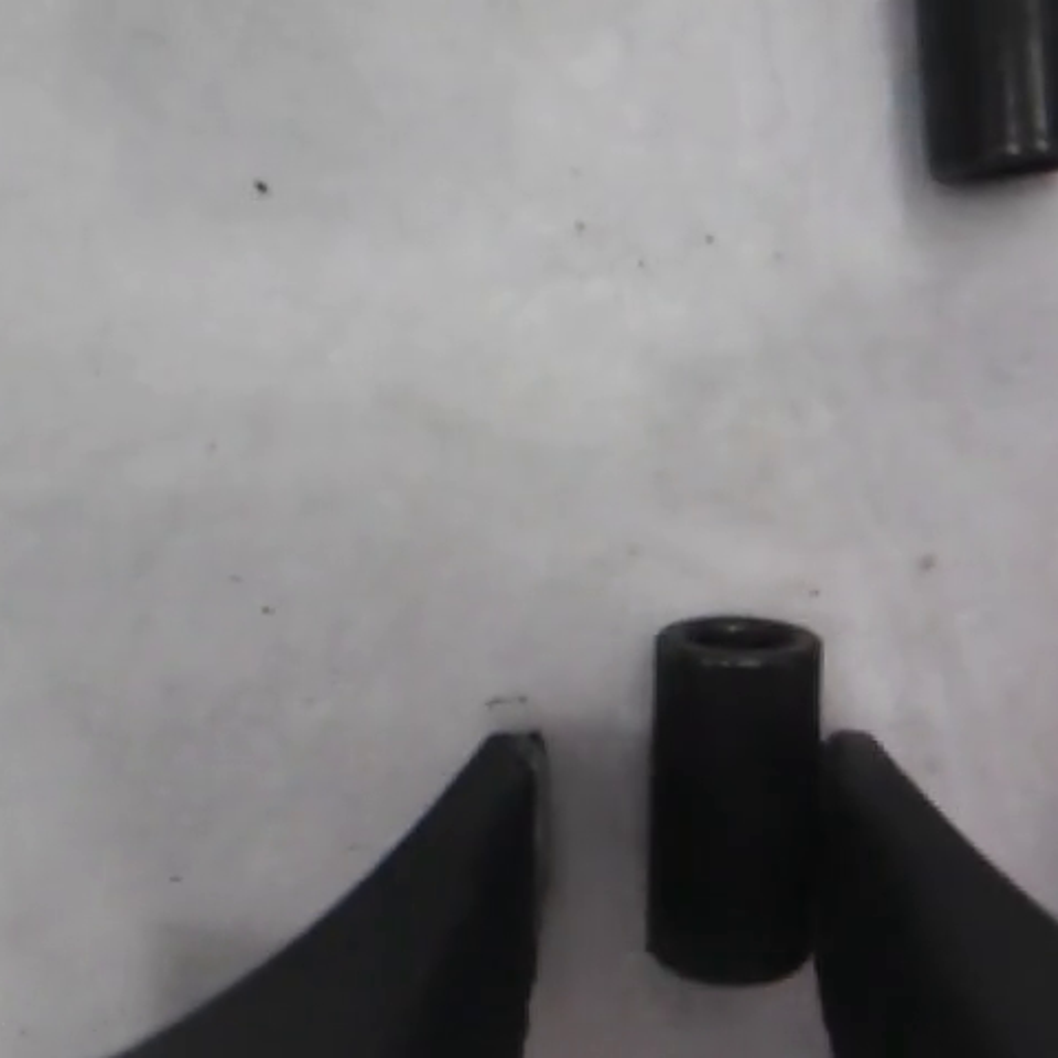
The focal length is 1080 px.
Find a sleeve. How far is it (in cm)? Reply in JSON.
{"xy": [730, 884], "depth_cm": 10.3}
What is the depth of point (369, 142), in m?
0.114
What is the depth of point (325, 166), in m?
0.114
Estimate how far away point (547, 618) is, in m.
0.126
